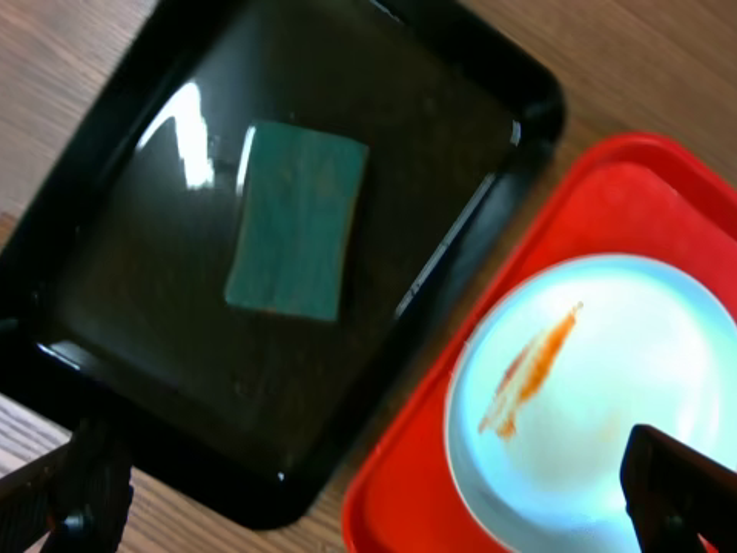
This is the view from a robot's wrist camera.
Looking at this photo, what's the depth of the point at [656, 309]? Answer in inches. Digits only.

11.2

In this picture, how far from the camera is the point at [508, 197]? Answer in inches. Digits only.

10.6

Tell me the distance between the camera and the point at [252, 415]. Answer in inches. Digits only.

11.0

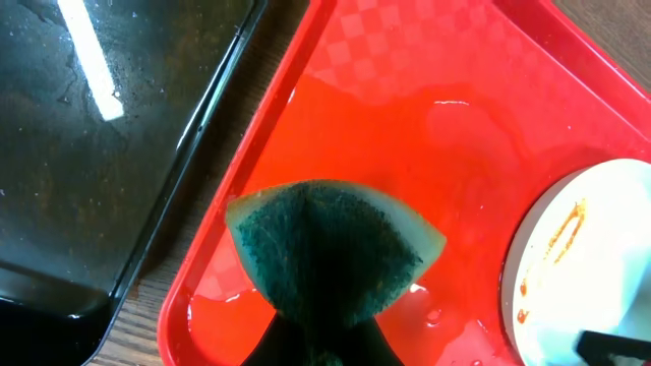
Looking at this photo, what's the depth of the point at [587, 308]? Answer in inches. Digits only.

10.6

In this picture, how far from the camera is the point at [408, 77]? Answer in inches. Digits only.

7.9

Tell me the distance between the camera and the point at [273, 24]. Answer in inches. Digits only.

6.9

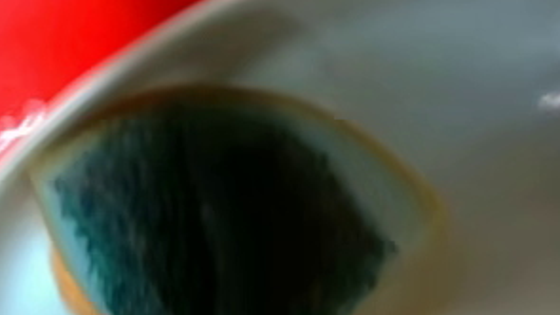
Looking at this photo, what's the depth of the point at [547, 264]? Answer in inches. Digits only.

4.7

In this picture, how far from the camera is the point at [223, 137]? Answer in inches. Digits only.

3.0

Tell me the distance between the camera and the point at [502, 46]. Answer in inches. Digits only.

4.0

